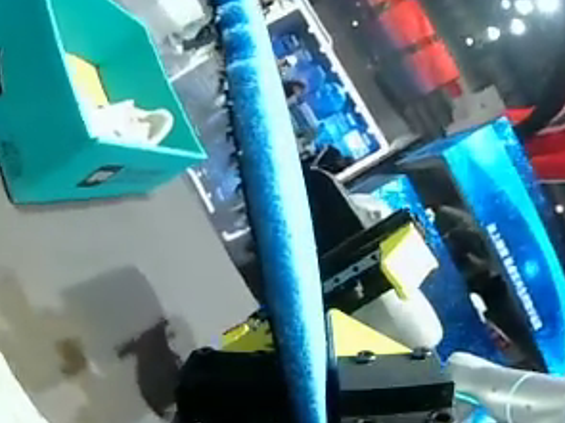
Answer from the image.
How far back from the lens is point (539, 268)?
2.37 metres.
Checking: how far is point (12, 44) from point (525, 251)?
2.83 metres.
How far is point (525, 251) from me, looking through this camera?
2.37 metres.
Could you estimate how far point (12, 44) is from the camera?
0.37 metres.
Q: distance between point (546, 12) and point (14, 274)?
5.06 metres.
